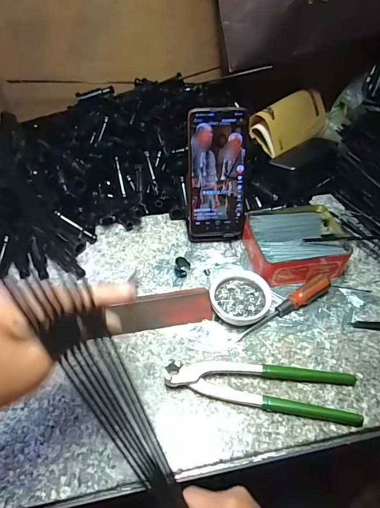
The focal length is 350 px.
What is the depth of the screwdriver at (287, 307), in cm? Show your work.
Opposite edges: (237, 341), (330, 280)
True size across the line of sight: about 13.5 cm
Size in pixels = sqrt((330 - 237)^2 + (341 - 280)^2) = 111 px
Depth = focal length * true size / size in pixels = 350 * 13.5 / 111 = 42.6 cm
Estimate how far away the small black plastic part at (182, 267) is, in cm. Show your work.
Opposite edges: (182, 256), (182, 278)
True size across the line of sight: about 2.9 cm
Size in pixels = 278 - 256 = 22 px
Depth = focal length * true size / size in pixels = 350 * 2.9 / 22 = 46.1 cm
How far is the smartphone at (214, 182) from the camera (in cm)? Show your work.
Opposite edges: (219, 107), (217, 241)
True size across the line of sight: about 17.8 cm
Size in pixels = sqrt((219 - 217)^2 + (241 - 107)^2) = 134 px
Depth = focal length * true size / size in pixels = 350 * 17.8 / 134 = 46.5 cm
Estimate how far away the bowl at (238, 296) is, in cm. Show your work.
Opposite edges: (209, 298), (271, 298)
True size across the line of sight: about 7.7 cm
Size in pixels = 271 - 209 = 62 px
Depth = focal length * true size / size in pixels = 350 * 7.7 / 62 = 43.5 cm
